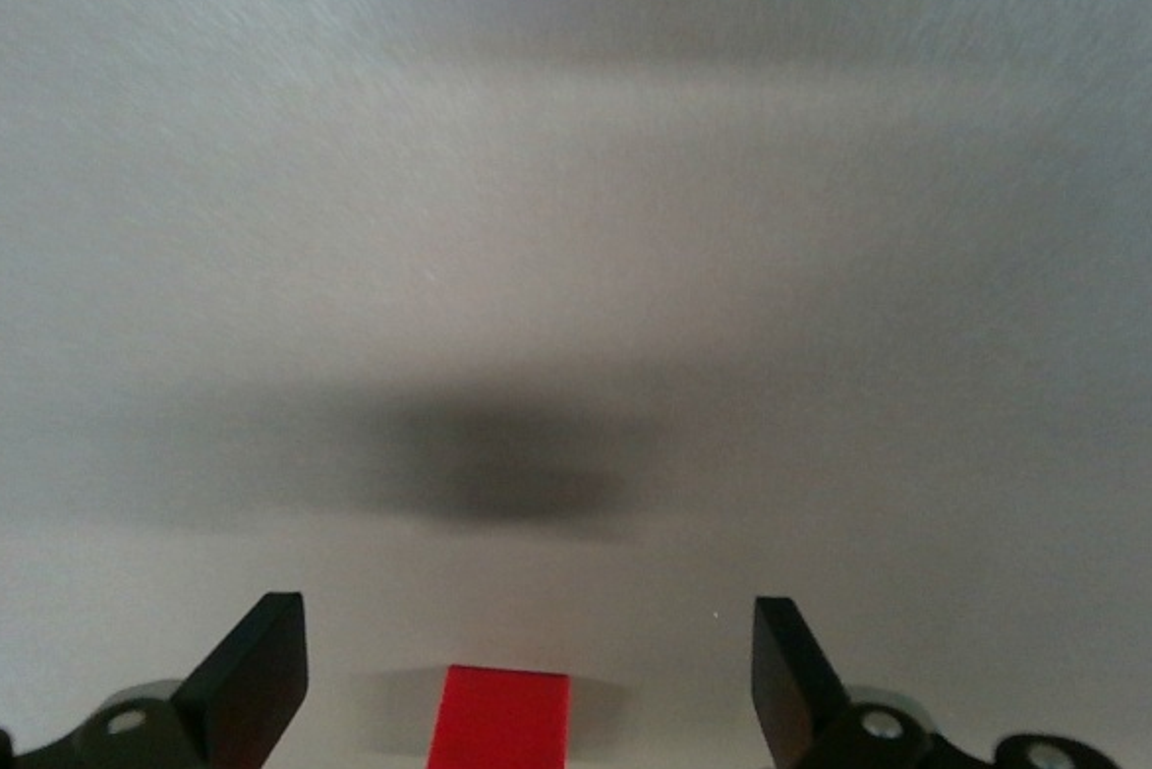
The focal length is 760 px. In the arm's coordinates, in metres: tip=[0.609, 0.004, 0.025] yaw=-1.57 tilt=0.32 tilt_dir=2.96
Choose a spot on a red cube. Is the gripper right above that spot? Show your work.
Red cube: at (500, 740)
Where the gripper would land: (541, 575)
Error right in the picture ≈ -0.009 m
Error up in the picture ≈ -0.033 m
Picture right, in the arm's axes = (cos(yaw), sin(yaw)) = (cos(-1.57), sin(-1.57)) = (0.001, -1.000)
Picture up, in the arm's axes = (-sin(yaw), cos(yaw)) = (1.000, 0.001)
Move = error right × picture right + error up × picture up = -0.009 × (0.001, -1.000) + (-0.033) × (1.000, 0.001) = (-0.033, 0.009) m
Goal = tip + move = (0.609, 0.004) + (-0.033, 0.009) = (0.576, 0.013) m
Length of the move = √((-0.033)² + 0.009²) = 0.034 m
Lined up (within 0.02 m)? 0.034 ≥ 0.02, so no
